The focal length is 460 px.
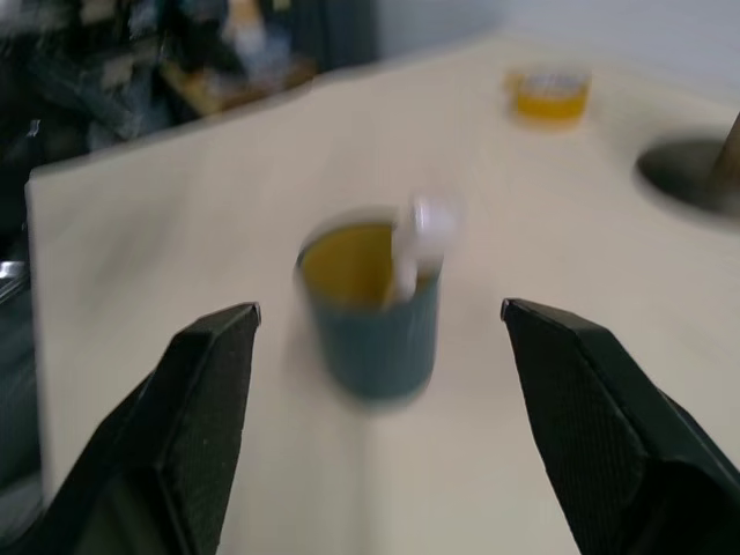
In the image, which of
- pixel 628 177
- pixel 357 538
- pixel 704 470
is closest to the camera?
pixel 704 470

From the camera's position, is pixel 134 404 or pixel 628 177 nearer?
pixel 134 404

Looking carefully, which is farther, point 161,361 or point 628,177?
point 628,177

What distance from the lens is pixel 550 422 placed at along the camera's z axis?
0.263 ft

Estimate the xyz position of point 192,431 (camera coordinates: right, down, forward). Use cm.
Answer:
(-2.4, 2.1, 6.3)

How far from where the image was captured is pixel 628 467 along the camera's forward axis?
0.06 meters

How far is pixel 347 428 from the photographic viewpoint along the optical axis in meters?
0.29

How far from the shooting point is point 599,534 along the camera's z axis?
0.07 m

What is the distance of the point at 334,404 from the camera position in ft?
0.98

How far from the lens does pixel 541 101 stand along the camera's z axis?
0.55m

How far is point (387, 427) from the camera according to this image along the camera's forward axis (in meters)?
0.28

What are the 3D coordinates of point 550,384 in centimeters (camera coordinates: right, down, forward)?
(3.3, 1.9, 8.0)

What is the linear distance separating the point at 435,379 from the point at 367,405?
49 mm

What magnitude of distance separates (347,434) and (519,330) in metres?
0.21

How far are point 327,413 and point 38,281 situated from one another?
0.34 meters

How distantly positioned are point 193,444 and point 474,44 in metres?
0.97

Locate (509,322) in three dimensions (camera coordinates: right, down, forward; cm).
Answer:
(3.3, 1.0, 10.4)

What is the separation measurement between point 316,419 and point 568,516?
0.23 metres

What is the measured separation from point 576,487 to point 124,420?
0.224ft

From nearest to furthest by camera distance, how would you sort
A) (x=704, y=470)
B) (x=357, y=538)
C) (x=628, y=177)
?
(x=704, y=470) → (x=357, y=538) → (x=628, y=177)

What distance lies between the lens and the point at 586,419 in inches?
2.68

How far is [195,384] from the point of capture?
66 millimetres

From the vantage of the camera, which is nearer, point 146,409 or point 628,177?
point 146,409
